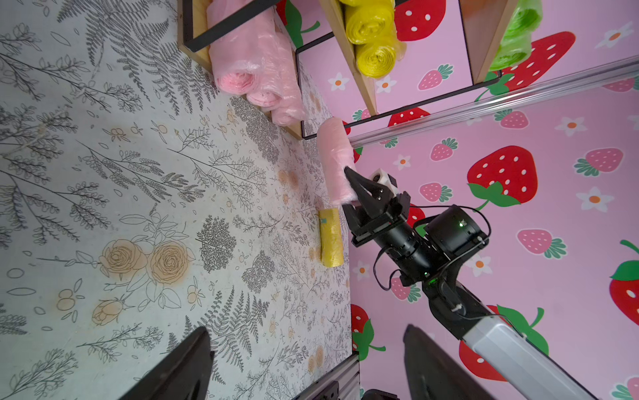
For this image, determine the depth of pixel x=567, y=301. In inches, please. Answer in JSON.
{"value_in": 21.2}
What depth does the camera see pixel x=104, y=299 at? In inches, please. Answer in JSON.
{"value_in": 6.7}
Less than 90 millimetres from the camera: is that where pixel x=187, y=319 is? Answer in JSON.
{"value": false}
